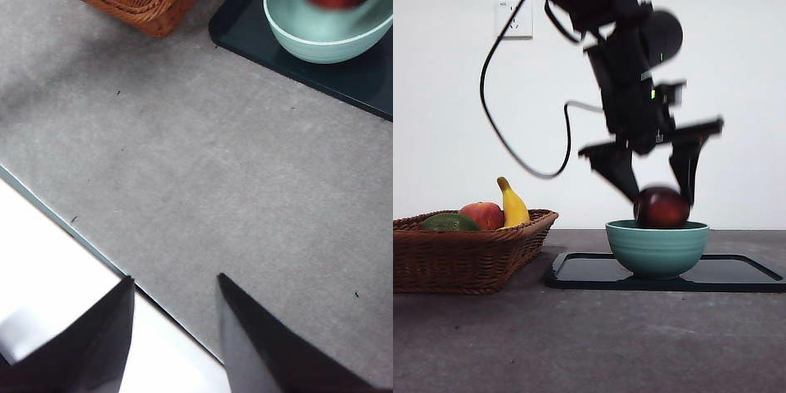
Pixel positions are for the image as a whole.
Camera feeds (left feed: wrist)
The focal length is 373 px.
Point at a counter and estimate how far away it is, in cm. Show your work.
Position in the image: (233, 183)
Opposite edges: (121, 270), (253, 63)
Size in the image = √((253 - 121)² + (270 - 63)²) = 246 px
Real size ≈ 25.4 cm
Depth = focal length × real size / size in the image = 373 × 25.4 / 246 = 38.5 cm
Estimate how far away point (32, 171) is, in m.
0.435
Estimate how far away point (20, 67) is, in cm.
50.4
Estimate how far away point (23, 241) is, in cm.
40.0
